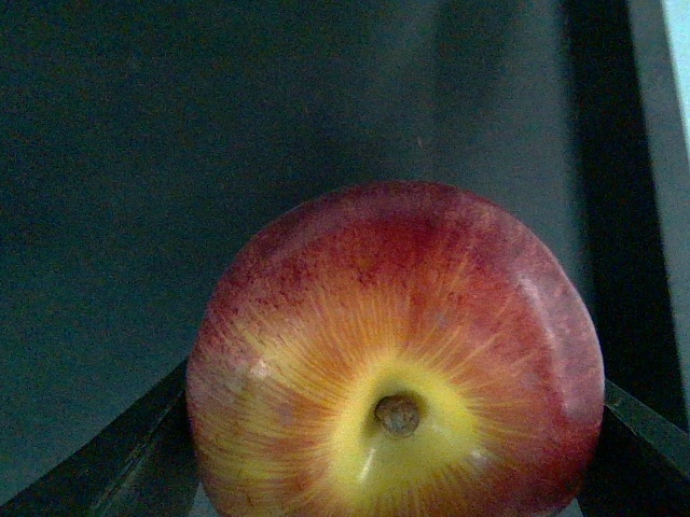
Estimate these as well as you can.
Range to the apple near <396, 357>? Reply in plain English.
From the viewpoint of this photo, the apple near <396, 357> is 2.6 inches away.

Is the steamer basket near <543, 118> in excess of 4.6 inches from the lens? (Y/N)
No steamer basket in view, so I can't say.

